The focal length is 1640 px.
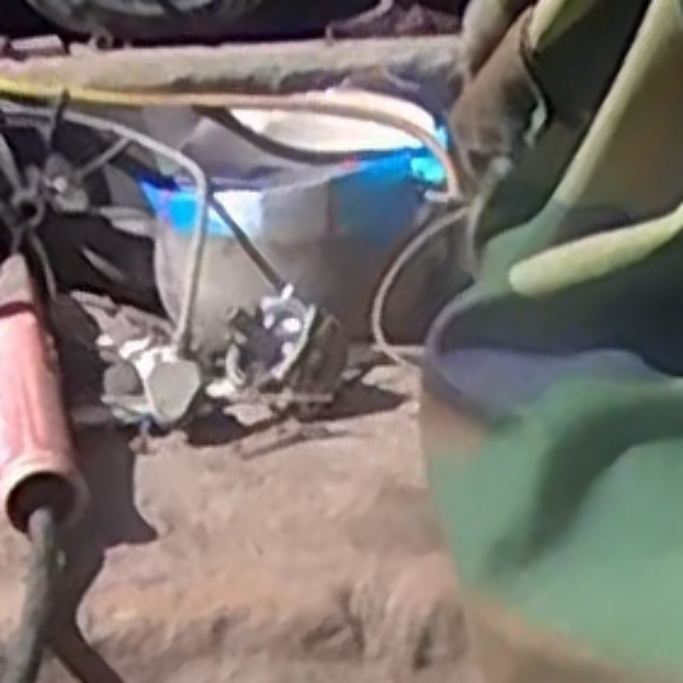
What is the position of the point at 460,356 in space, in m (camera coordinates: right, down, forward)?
(0.028, 0.003, 0.386)

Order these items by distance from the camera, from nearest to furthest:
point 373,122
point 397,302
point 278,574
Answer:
1. point 278,574
2. point 397,302
3. point 373,122

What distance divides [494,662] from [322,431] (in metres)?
0.524

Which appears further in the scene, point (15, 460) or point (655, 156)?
point (15, 460)

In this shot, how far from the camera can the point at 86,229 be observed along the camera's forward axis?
3.520 ft

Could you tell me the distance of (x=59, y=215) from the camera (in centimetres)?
106.5

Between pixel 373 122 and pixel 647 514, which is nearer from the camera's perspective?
pixel 647 514

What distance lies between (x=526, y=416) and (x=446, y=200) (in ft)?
2.333

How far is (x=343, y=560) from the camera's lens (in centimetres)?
76.9

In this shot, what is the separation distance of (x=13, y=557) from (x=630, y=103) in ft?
1.602

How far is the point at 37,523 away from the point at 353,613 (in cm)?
15.0

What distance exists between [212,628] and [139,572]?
0.174 feet

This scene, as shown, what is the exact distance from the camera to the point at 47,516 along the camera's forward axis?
0.751 meters

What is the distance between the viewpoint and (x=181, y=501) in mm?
810

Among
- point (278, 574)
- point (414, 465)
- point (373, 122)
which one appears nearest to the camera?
point (278, 574)

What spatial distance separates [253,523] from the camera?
0.797 m

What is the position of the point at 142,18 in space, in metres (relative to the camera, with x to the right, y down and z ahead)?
(-0.161, -0.261, 1.335)

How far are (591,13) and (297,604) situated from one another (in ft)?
1.478

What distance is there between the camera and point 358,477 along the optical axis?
2.727 feet

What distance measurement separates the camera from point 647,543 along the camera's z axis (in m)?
0.368

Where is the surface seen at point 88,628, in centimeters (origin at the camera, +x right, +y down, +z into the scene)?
(-11.1, 12.6, 71.5)

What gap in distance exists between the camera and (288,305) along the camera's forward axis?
0.939 meters
